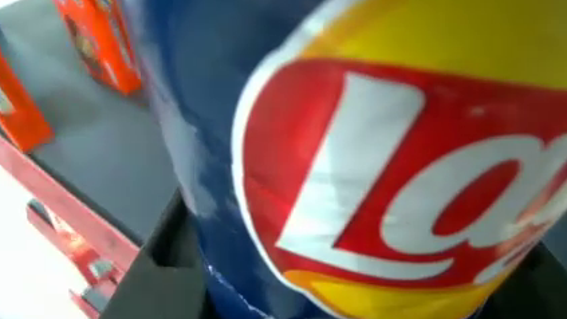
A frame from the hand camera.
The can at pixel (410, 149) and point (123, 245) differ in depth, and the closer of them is the can at pixel (410, 149).
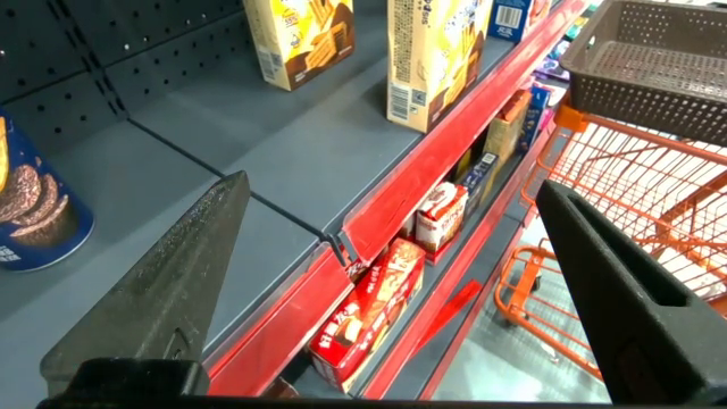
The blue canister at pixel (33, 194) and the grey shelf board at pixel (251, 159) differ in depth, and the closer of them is the blue canister.
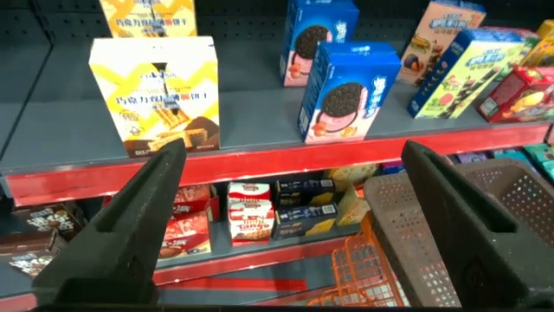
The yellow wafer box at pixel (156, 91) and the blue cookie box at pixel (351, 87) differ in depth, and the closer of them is the yellow wafer box.
